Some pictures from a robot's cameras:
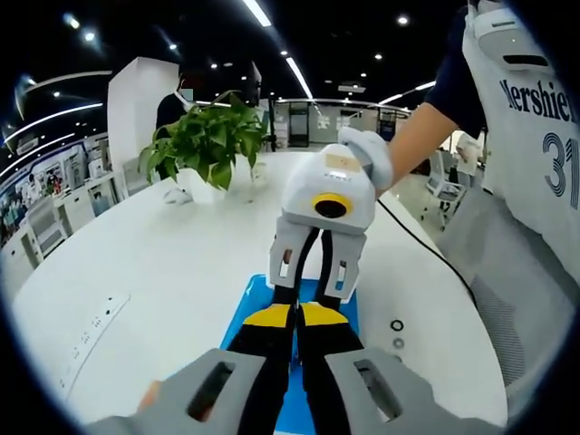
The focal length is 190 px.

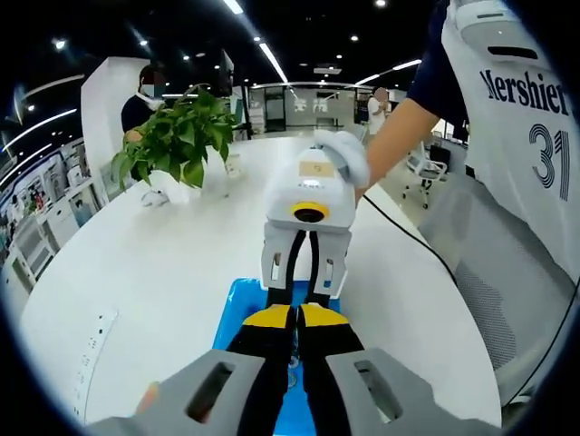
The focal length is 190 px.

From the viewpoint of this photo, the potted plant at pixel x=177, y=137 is 358 millimeters away.
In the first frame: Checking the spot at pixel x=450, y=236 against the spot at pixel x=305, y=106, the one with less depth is the spot at pixel x=450, y=236.
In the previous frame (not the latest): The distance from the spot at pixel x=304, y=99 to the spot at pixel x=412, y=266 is 6049 millimeters.
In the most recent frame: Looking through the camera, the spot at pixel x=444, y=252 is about 293 millimeters away.
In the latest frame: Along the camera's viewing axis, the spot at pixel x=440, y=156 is 2917 millimeters out.
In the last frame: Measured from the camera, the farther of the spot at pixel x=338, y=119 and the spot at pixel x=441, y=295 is the spot at pixel x=338, y=119.
